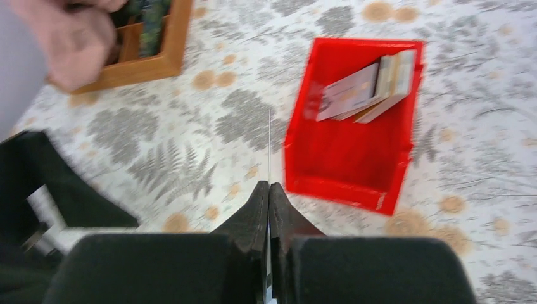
What is the length of the red bin at its widest or tallest, whichever is longer? Answer in a sentence.
The overall length of the red bin works out to 181 millimetres.
Edge to edge, how wide is the red bin? Answer in a sentence.
Edge to edge, the red bin spans 117 millimetres.
Please report the distance between the lens and the red bin. Answer in a sentence.
Relative to the camera, the red bin sits at a depth of 340 millimetres.
